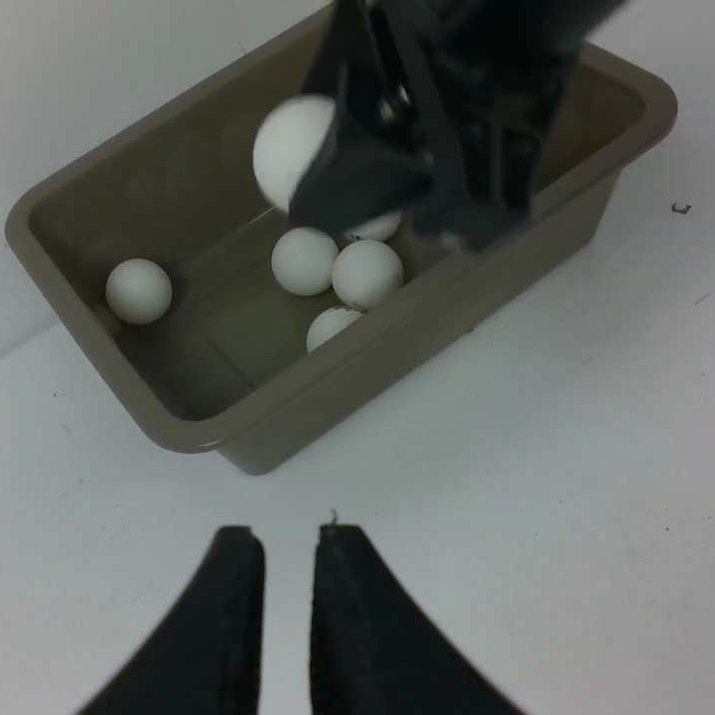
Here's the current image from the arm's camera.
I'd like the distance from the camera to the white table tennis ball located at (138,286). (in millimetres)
around 527 millimetres
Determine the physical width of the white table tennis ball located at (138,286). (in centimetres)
around 4 centimetres
